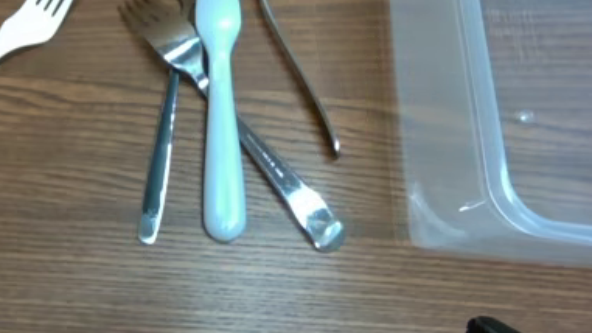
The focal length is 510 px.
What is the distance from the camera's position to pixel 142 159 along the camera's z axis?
26.5cm

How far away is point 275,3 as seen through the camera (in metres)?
0.32

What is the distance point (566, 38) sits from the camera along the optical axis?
36.0cm

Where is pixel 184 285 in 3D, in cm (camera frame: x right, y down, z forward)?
(-5.6, 6.0, 24.9)

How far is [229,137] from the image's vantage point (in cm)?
26.9

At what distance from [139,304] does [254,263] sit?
61mm

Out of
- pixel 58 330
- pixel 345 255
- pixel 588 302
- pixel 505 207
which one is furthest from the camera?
pixel 588 302

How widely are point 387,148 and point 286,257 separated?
0.09 m

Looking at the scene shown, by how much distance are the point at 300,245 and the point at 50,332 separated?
0.432 ft

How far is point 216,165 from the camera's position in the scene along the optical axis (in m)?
0.26

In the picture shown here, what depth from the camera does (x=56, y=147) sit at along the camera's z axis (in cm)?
25.5

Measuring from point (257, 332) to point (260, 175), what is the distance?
0.08 metres

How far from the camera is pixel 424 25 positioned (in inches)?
11.12

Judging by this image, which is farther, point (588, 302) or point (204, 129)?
point (588, 302)

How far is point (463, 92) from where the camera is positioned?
0.22m

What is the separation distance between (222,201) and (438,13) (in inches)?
5.56

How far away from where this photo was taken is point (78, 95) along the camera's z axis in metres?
0.27

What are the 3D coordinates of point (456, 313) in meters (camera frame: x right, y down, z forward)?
(0.082, 0.076, 0.280)

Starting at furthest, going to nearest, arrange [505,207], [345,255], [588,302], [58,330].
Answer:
[588,302] > [345,255] > [58,330] > [505,207]

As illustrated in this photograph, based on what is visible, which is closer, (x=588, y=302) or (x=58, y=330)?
(x=58, y=330)

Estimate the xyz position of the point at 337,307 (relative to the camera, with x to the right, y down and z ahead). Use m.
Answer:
(0.020, 0.072, 0.265)

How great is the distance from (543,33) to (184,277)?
282 mm

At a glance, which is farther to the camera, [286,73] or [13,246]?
[286,73]
